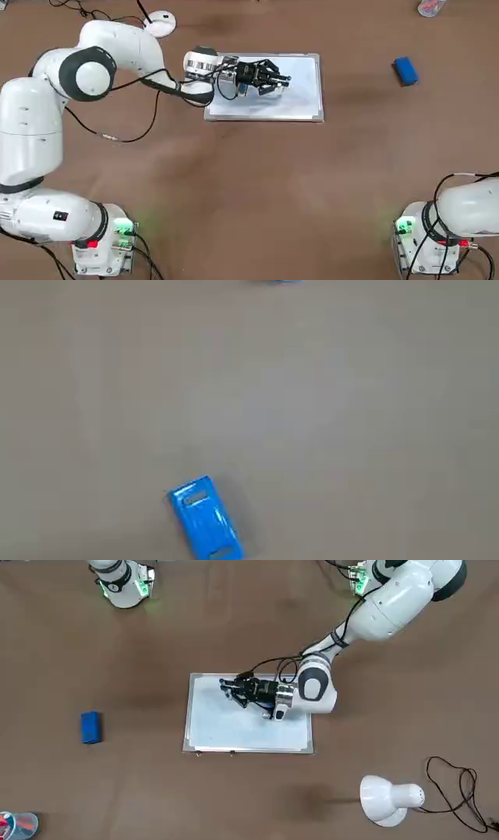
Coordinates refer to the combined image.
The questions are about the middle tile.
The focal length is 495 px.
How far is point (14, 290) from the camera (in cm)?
61.3
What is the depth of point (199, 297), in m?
0.620
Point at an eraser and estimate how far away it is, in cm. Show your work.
Location: (204, 525)
Opposite edges: (185, 534), (228, 515)
Span in the image = sqrt((228 - 185)**2 + (534 - 515)**2) = 47 px
Physical span ~ 5.5 cm
Depth = focal length * physical span / span in the image = 495 * 5.5 / 47 = 57.9 cm
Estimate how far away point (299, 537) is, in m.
0.614
